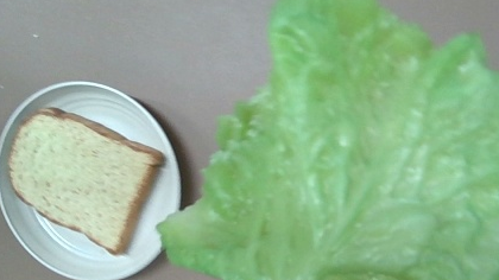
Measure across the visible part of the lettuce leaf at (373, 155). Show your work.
Physical size ~ 10.9 cm
Edge pixels: (200, 270), (497, 73)
Size in the image = sqrt((497 - 200)**2 + (270 - 73)**2) = 356 px
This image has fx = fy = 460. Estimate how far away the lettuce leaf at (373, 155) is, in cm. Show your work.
Depth = focal length * physical size / size in the image = 460 * 10.9 / 356 = 14.1 cm
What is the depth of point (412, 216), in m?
0.137
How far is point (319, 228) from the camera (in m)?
0.136
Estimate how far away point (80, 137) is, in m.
0.446
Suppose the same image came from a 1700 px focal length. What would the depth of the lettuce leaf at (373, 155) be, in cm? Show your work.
Depth = focal length * physical size / size in the image = 1700 * 10.9 / 356 = 52.1 cm
